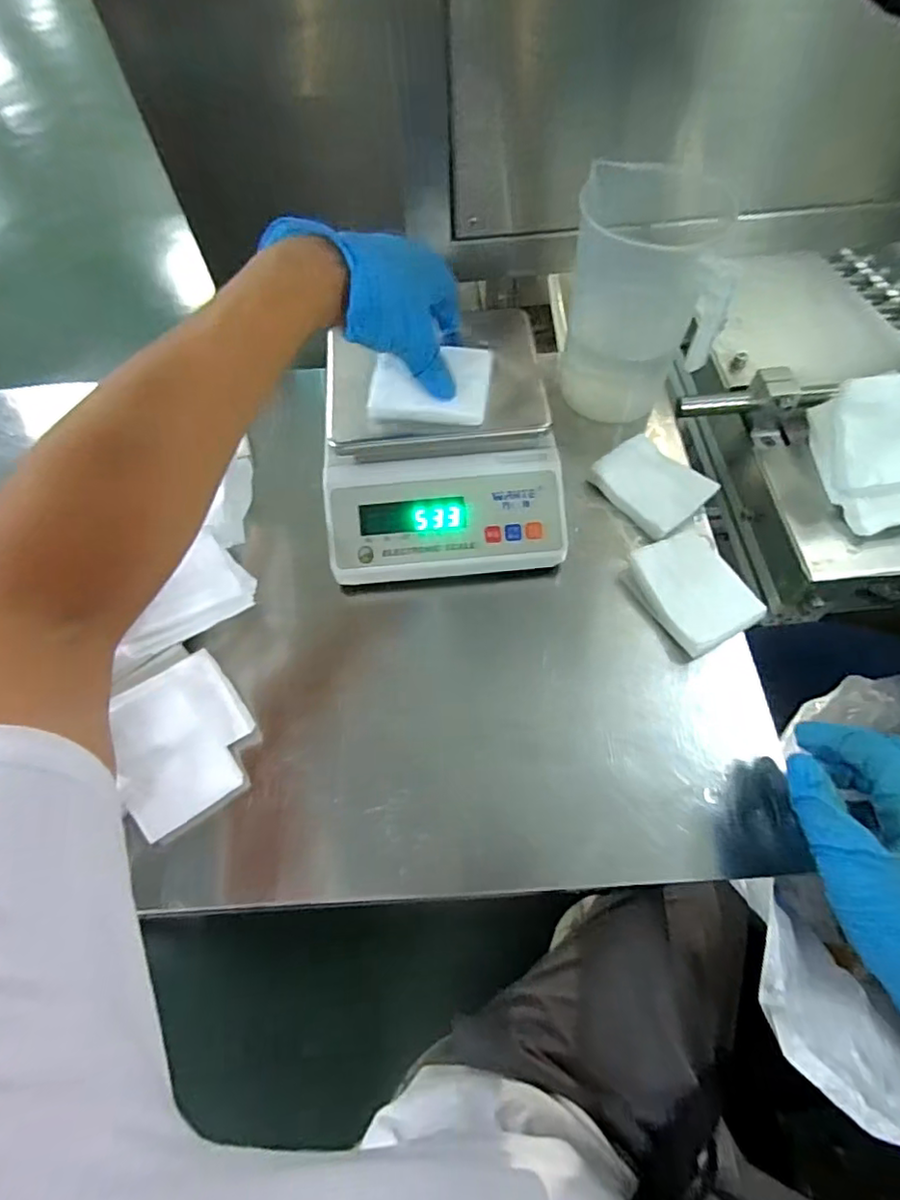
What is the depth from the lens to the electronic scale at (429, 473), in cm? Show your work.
Opposite edges: (466, 313), (466, 577)
Actual span across the line of sight ≈ 22.6 cm
Span in the image = 577 − 313 = 264 px
Focal length ≈ 590 px
Depth = focal length × actual span / span in the image = 590 × 22.6 / 264 = 50.5 cm
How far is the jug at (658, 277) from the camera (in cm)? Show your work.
Opposite edges: (672, 165), (586, 418)
Actual span across the line of sight ≈ 22.8 cm
Span in the image = √((672 − 586)² + (418 − 165)²) = 267 px
Depth = focal length × actual span / span in the image = 590 × 22.8 / 267 = 50.4 cm
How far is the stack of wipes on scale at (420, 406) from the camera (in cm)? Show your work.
Opposite edges: (370, 383), (489, 389)
Actual span across the line of sight ≈ 9.5 cm
Span in the image = √((489 − 370)² + (389 − 383)²) = 119 px
Depth = focal length × actual span / span in the image = 590 × 9.5 / 119 = 47.1 cm
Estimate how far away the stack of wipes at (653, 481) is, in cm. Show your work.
Opposite edges: (615, 448), (692, 519)
Actual span across the line of sight ≈ 9.2 cm
Span in the image = √((692 − 615)² + (519 − 448)²) = 105 px
Depth = focal length × actual span / span in the image = 590 × 9.2 / 105 = 51.7 cm
